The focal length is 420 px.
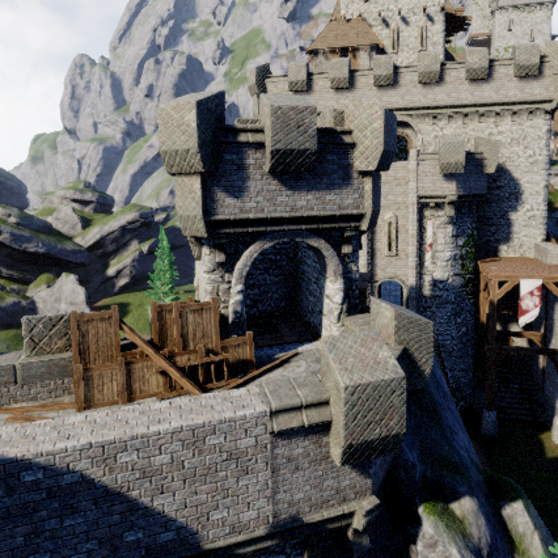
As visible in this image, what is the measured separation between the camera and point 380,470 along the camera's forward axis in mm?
10131

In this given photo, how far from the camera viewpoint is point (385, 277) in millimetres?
26465

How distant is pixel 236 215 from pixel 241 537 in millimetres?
7325

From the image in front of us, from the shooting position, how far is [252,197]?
11677mm

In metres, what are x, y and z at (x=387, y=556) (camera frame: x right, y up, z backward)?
(2.64, -6.57, -10.90)

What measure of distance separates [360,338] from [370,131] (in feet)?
20.4

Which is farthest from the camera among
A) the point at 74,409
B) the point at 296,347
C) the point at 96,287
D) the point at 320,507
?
the point at 96,287

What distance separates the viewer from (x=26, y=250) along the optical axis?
5789 cm

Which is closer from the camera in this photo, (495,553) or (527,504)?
(495,553)

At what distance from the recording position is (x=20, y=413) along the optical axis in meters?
10.8

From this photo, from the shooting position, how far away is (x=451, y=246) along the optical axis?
2528cm

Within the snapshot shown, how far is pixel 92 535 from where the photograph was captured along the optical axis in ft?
26.6

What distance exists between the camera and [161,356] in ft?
36.7

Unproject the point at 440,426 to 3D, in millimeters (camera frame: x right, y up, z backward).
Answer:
(4804, -4264, -12759)

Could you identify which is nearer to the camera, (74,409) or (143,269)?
(74,409)

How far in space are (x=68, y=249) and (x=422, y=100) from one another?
5353 centimetres

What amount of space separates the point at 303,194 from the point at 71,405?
798 centimetres

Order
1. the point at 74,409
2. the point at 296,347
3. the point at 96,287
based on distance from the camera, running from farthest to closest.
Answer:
the point at 96,287
the point at 296,347
the point at 74,409

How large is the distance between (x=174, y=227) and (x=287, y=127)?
65075 mm

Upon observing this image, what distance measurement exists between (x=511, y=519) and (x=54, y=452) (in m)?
12.4

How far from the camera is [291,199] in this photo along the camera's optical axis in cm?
1197

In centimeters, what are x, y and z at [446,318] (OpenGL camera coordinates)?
(1054, -239, -2629)
